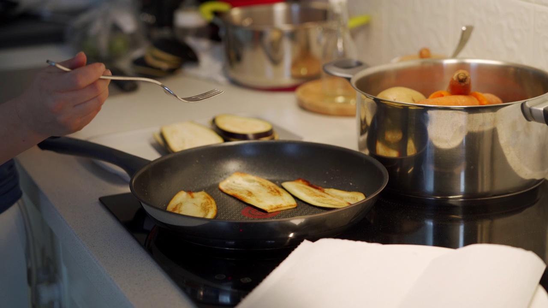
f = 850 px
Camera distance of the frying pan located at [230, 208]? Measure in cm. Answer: 94.3
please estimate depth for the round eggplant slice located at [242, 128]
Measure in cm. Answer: 114.6
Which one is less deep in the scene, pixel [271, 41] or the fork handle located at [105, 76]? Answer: fork handle located at [105, 76]
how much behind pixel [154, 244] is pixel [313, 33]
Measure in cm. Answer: 51.2
